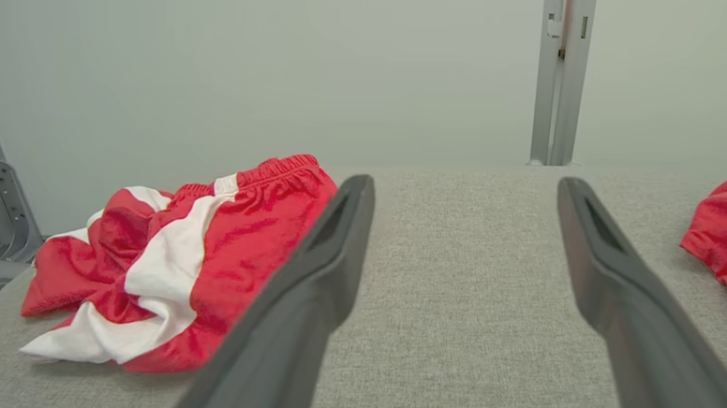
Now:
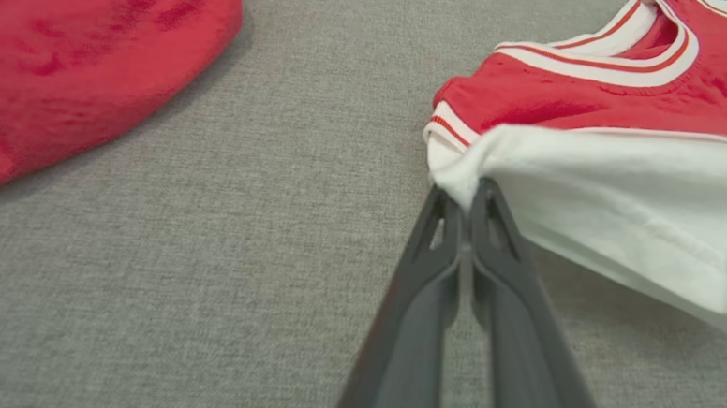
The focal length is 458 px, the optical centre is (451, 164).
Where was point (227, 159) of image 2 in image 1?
[347, 333]
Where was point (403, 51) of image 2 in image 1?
[447, 248]
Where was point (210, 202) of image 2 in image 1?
[341, 361]
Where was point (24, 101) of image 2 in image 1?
[243, 309]
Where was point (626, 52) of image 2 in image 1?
hidden
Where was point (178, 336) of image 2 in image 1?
out of view
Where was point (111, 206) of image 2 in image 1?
hidden
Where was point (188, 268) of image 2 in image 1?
[335, 401]
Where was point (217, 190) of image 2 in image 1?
[345, 353]
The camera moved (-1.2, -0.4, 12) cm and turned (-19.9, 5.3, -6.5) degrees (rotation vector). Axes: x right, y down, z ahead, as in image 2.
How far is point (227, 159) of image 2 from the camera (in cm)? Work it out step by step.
Match in image 1: (347, 333)
Lens distortion: small
Without the rotation = (347, 333) rotated by (19.9, -5.3, 6.5) degrees = (299, 155)
Disparity in x = 299 - 227 = 72 px
Pixels from centre = 299 - 451 = -152 px
Depth = (focal length * move right - pixels from centre * move ahead) / disparity = (458 * (-1.2) - (-152) * 12) / 72 = (-549.6 - (-1824)) / 72 = 1274.4 / 72 = 17.7 cm
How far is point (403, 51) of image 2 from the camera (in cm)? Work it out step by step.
Match in image 1: (447, 248)
Lens distortion: small
Without the rotation = (447, 248) rotated by (19.9, -5.3, 6.5) degrees = (404, 84)
Disparity in y = 84 - 51 = 33 px
Pixels from centre = 84 - 164 = -80 px
Depth = (focal length * move down - pixels from centre * move ahead) / disparity = (458 * (-0.4) - (-80) * 12) / 33 = (-183.2 - (-960)) / 33 = 776.8 / 33 = 23.5 cm
